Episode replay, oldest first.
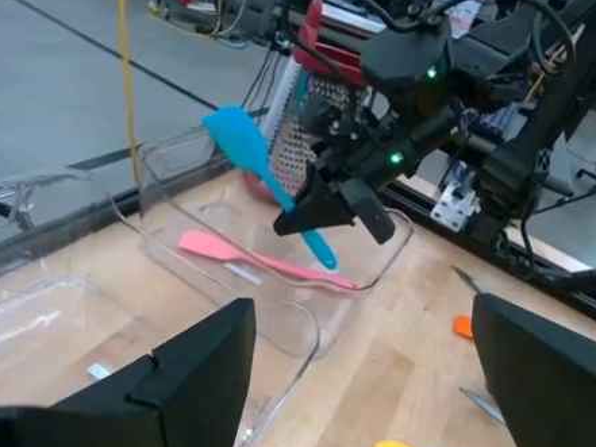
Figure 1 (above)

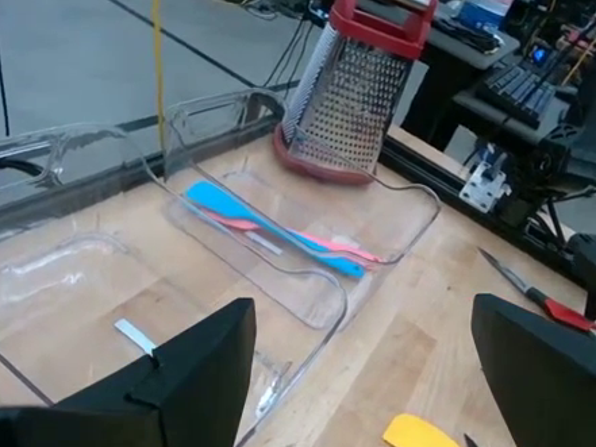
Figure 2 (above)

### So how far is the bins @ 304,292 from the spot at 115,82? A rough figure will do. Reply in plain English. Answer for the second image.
About 2433 mm, straight-line.

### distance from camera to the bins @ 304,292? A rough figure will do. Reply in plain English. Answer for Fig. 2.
I'd estimate 432 mm.

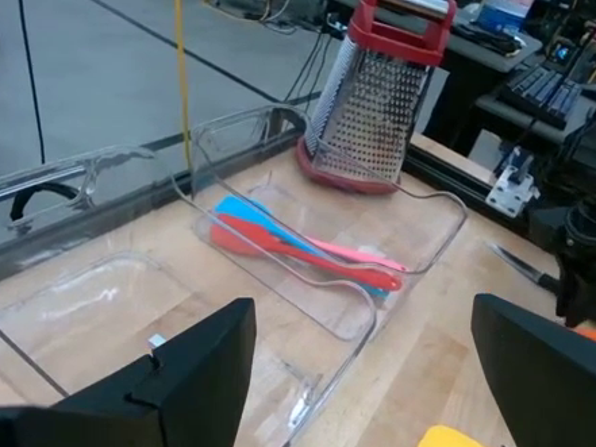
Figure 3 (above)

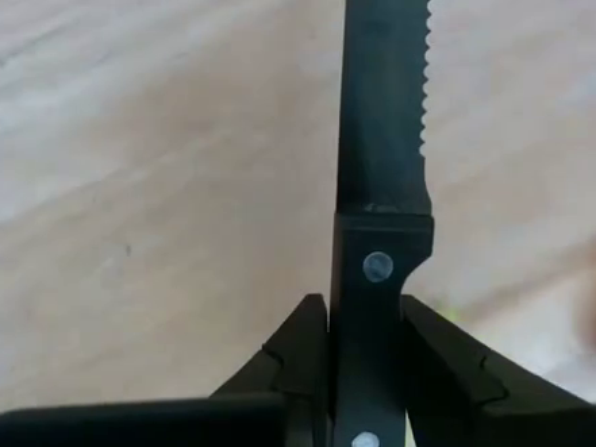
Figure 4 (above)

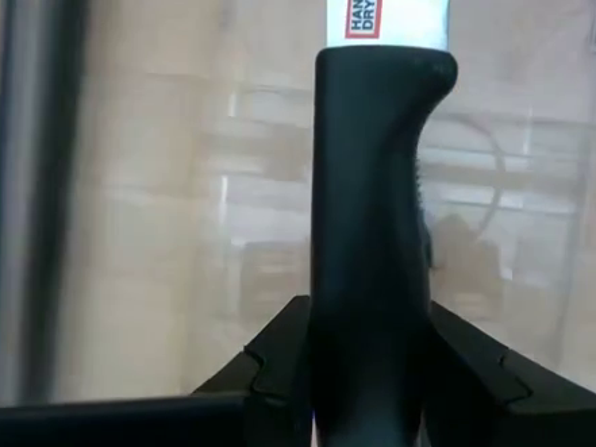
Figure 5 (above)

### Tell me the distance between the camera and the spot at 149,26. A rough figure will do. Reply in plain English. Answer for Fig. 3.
I'd say 3569 mm.

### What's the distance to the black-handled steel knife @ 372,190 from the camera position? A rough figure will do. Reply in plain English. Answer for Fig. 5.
It's about 78 mm away.

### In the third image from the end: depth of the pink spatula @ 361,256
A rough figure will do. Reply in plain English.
Around 492 mm.

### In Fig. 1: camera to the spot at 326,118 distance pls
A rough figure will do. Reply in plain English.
Its depth is about 388 mm.

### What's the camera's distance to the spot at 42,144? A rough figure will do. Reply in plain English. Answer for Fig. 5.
Looks like 168 mm.

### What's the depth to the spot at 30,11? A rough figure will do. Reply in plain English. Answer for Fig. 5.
Depth: 162 mm.

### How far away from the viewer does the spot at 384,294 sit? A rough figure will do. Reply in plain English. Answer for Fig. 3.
The spot at 384,294 sits about 458 mm away.

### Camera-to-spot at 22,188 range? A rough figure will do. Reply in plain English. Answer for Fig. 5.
Close to 166 mm.

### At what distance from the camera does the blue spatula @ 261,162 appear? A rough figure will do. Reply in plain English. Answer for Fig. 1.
Its depth is about 400 mm.

